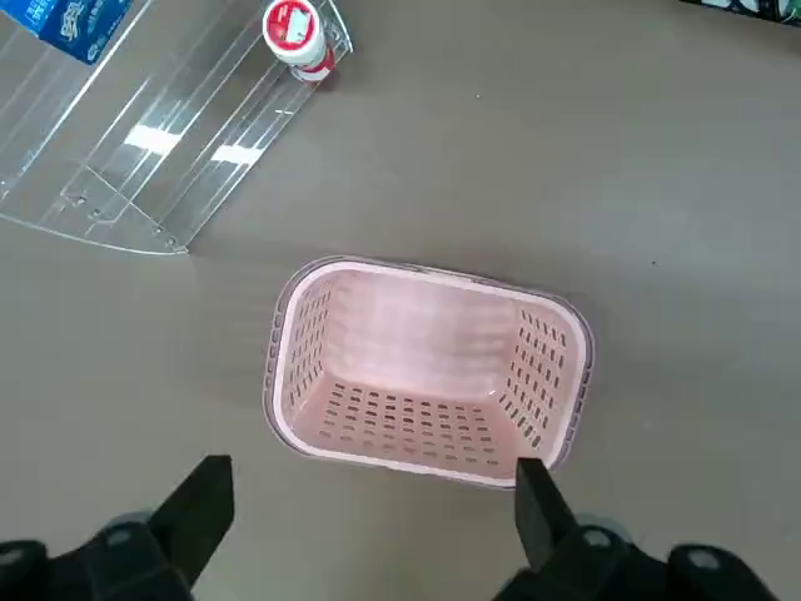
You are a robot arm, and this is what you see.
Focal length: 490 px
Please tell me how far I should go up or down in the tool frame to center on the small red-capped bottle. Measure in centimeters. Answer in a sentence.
The up/down offset of the small red-capped bottle from the tool axis, in the end effector's frame, is 26.9 centimeters up.

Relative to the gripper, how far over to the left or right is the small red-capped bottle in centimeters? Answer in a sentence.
Measured sideways from the fingers, the position of the small red-capped bottle is 9.8 centimeters left.

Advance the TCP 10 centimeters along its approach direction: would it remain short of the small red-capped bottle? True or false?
true

